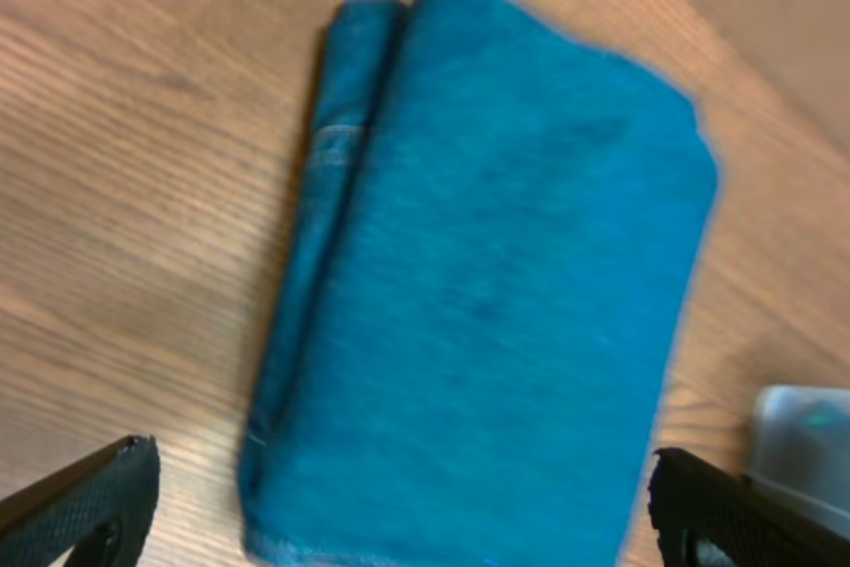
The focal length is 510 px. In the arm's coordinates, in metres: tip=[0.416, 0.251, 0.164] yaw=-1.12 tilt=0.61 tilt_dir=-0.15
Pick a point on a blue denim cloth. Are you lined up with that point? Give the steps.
Blue denim cloth: at (513, 178)
Spot straight below the gripper: (283, 373)
Error right in the image ≈ 0.100 m
Error up in the image ≈ 0.090 m
Image right, in the arm's axes = (cos(yaw), sin(yaw)) = (cos(-1.12), sin(-1.12)) = (0.436, -0.900)
Image up, in the arm's axes = (-sin(yaw), cos(yaw)) = (0.900, 0.436)
Move = error right × image right + error up × image up = 0.100 × (0.436, -0.900) + 0.090 × (0.900, 0.436) = (0.125, -0.051) m
Goal = tip + move = (0.416, 0.251) + (0.125, -0.051) = (0.541, 0.200) m
Distance to move = √(0.125² + (-0.051)²) = 0.135 m
Lined up (within 0.02 m)? 0.135 ≥ 0.02, so no
